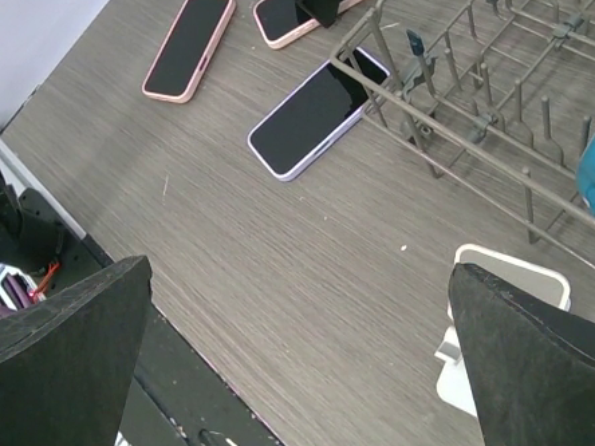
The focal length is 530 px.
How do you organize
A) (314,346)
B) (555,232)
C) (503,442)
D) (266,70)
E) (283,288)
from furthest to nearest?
(266,70) → (283,288) → (314,346) → (555,232) → (503,442)

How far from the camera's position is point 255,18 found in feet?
1.965

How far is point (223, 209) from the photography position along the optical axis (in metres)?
0.539

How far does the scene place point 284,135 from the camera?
0.524 metres

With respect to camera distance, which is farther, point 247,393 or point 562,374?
point 247,393

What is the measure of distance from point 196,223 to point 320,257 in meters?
0.148

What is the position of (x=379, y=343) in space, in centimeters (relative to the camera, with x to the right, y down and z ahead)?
(6.7, 9.8, 42.9)

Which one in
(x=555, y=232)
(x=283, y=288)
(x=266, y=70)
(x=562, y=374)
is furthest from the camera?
(x=266, y=70)

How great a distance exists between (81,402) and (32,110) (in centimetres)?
73.4

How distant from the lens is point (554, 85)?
440 mm

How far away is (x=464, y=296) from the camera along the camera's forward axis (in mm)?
134

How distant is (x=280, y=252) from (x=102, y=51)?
1.387 feet

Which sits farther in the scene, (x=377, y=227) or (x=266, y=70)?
(x=266, y=70)

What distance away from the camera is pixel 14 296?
62.4 cm

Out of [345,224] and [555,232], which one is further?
[345,224]

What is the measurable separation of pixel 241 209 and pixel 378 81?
18.5 centimetres

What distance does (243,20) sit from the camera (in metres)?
0.621

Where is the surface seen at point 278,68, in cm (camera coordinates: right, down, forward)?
(-2.1, -16.9, 57.2)

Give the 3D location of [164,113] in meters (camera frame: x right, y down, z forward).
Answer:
(-0.158, -0.131, 0.622)

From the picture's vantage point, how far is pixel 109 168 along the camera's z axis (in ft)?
2.068

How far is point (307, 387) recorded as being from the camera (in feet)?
1.449

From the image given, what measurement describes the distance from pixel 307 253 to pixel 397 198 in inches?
3.75

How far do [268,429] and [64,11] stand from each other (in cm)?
68.5
